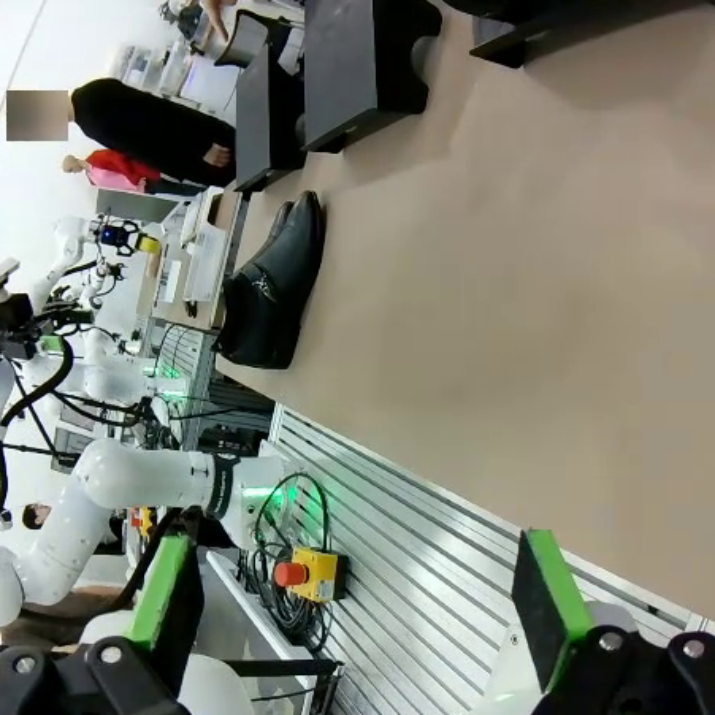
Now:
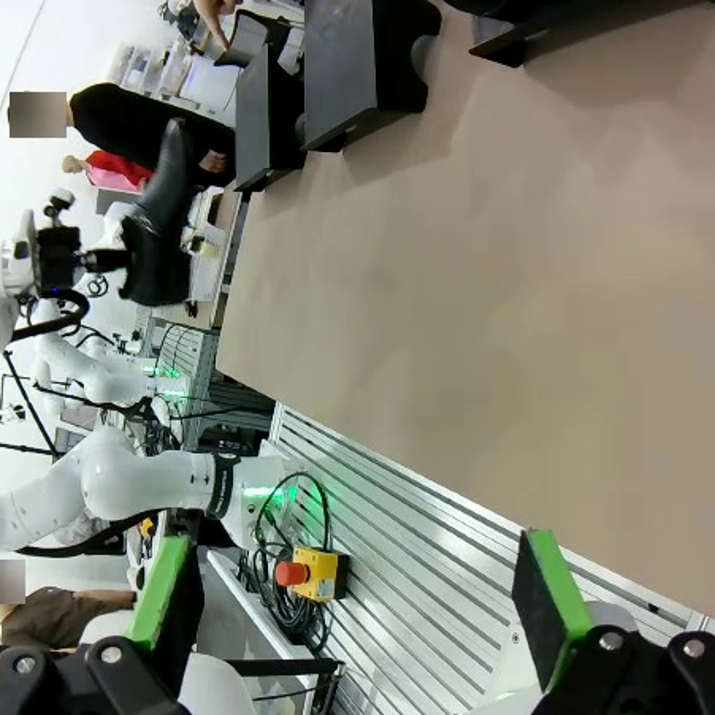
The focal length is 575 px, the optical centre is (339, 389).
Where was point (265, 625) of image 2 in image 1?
[264, 625]
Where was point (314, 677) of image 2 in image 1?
[313, 678]
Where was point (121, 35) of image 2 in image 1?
[121, 35]
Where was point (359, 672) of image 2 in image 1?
[358, 673]
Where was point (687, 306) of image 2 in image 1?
[686, 309]
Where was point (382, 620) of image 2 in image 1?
[382, 621]
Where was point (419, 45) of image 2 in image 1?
[419, 46]
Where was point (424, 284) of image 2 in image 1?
[423, 285]
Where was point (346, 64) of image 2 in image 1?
[346, 65]
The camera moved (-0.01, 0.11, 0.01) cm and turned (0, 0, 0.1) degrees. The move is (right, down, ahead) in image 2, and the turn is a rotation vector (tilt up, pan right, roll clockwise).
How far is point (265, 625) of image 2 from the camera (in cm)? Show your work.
Same point in image 1: (264, 625)
Lens distortion: too large to triangulate
Depth ~ 100.2 cm
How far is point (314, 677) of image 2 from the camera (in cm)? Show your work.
Same point in image 1: (313, 678)
Lens distortion: too large to triangulate
Depth ~ 83.2 cm
